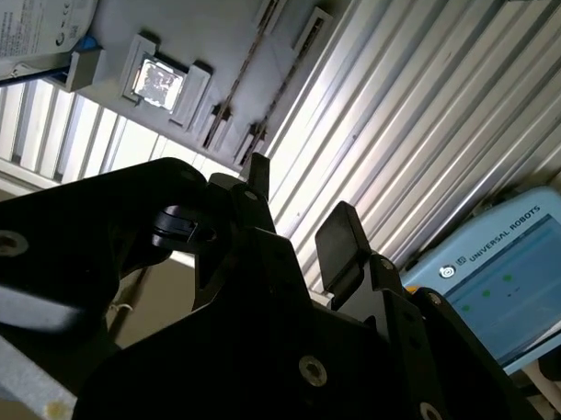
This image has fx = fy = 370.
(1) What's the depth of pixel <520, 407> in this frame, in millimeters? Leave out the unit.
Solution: 81
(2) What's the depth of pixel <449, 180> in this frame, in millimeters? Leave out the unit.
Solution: 363
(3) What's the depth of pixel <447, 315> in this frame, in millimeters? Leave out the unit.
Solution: 105
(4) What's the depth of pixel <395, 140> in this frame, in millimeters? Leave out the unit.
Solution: 343
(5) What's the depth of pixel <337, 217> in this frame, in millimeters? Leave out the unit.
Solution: 152
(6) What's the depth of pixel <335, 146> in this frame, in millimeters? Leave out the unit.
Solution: 347
